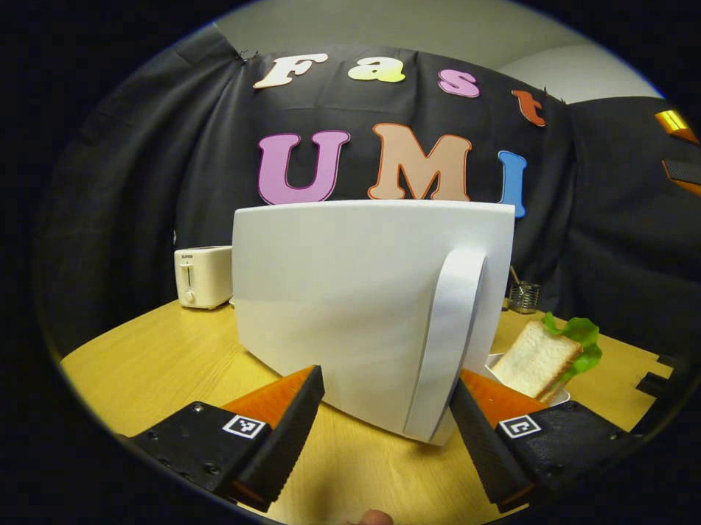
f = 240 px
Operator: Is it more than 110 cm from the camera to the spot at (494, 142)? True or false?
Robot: false
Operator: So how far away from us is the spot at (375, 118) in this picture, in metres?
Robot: roughly 0.634 m
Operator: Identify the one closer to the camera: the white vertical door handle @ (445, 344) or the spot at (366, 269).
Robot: the white vertical door handle @ (445, 344)
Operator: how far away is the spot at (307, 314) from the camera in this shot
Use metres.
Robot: roughly 0.189 m
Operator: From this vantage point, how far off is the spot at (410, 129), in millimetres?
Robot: roughly 630 mm
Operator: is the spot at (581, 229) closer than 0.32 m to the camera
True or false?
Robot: false
